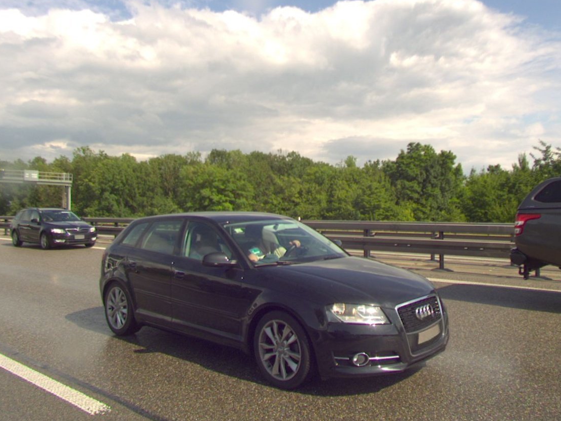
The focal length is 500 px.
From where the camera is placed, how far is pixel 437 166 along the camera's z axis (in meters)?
65.3

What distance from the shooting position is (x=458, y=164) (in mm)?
67613

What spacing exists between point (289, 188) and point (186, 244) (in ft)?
208

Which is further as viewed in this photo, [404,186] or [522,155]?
[404,186]

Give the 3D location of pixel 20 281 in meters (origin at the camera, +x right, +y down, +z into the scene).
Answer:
(-5.25, 1.39, 10.31)

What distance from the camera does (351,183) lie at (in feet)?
220

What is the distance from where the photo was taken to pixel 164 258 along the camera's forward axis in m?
5.27

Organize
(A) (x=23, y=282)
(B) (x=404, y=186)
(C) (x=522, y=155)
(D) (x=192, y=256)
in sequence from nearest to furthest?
(D) (x=192, y=256) → (A) (x=23, y=282) → (C) (x=522, y=155) → (B) (x=404, y=186)

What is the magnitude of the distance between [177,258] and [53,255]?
1301 cm

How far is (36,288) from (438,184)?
58.8 metres

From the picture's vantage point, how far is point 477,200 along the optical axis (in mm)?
54833

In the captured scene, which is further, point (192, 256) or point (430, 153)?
point (430, 153)

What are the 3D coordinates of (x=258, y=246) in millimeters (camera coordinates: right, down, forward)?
(-264, 424, 6081)

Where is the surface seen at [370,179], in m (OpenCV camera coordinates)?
(12.28, -4.19, 68.47)

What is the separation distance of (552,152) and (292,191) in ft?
98.2

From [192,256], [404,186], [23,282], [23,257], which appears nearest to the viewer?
[192,256]

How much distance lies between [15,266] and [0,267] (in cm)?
44

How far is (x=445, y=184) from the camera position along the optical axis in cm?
6401

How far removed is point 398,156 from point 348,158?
7.87 meters

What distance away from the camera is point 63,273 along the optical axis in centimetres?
1161

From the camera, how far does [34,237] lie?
18.4 m

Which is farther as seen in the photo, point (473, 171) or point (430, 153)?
point (473, 171)

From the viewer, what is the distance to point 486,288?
338 inches
